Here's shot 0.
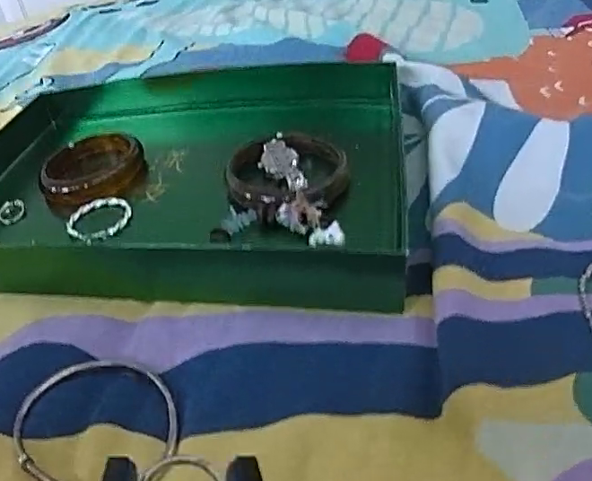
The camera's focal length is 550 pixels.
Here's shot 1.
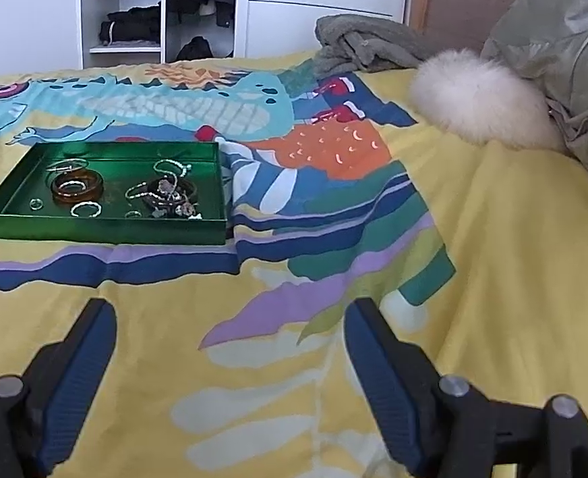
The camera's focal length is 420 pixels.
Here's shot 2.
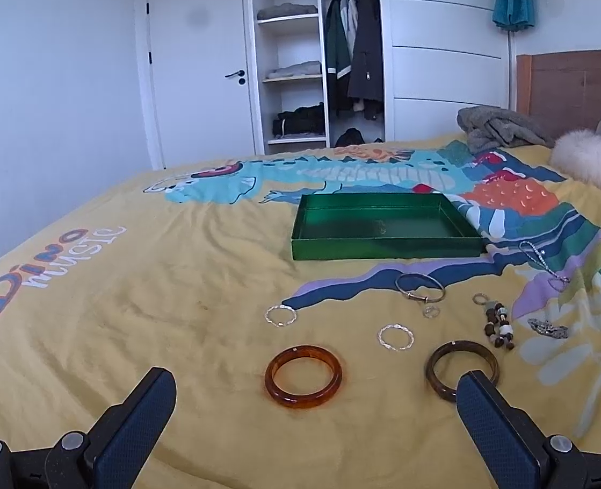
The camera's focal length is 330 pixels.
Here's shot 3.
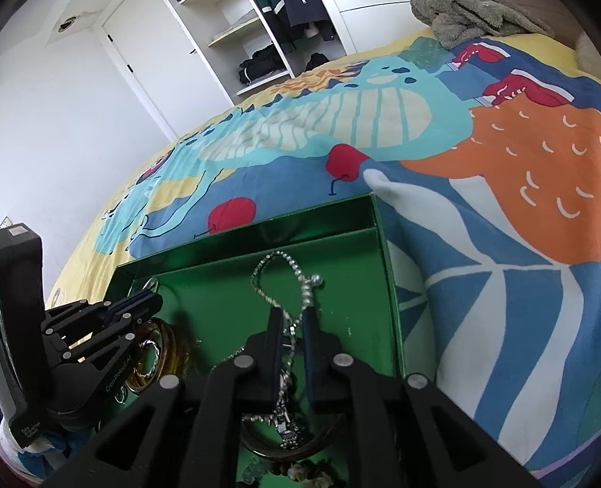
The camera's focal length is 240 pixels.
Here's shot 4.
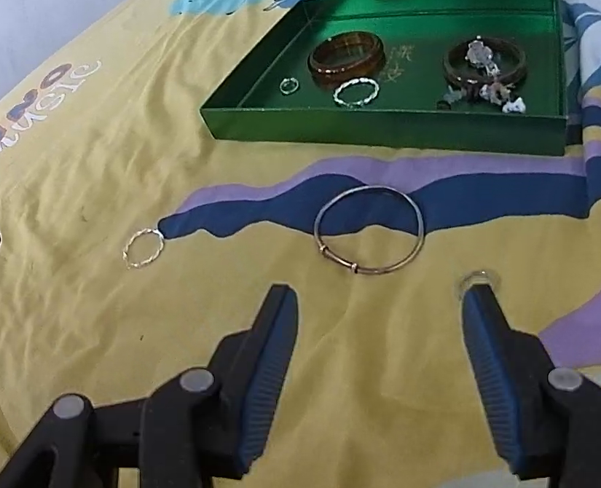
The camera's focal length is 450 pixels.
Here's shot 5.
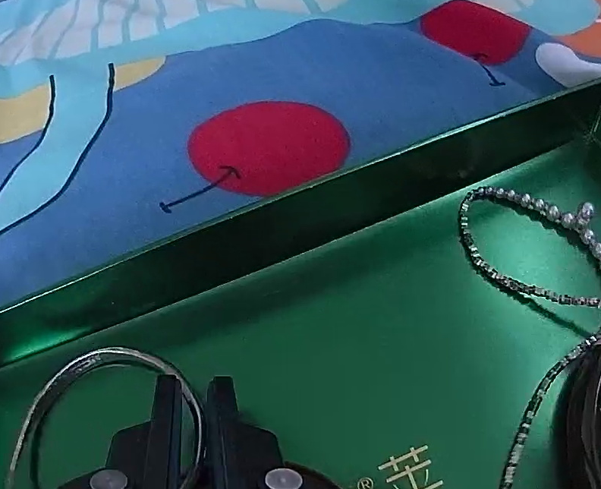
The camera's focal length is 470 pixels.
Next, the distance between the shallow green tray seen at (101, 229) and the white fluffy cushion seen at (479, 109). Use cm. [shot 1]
I get 50.7 centimeters.
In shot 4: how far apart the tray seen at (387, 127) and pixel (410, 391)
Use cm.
About 18.4 centimeters apart.
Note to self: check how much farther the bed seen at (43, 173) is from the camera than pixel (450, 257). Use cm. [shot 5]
Approximately 4.8 centimeters.
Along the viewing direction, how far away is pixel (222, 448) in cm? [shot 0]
Somewhere near 19.2 centimeters.
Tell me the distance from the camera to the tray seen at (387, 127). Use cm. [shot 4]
The depth is 30.5 centimeters.
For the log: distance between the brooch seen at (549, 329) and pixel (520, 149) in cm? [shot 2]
I get 78.6 centimeters.
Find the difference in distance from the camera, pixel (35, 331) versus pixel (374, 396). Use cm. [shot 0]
Roughly 3.9 centimeters.
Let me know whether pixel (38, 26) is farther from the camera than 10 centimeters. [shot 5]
Yes.
